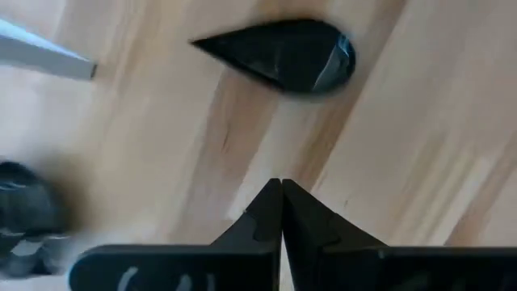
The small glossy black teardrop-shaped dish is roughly 4.1 centimeters across.
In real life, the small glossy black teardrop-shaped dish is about 8.7 centimeters long.
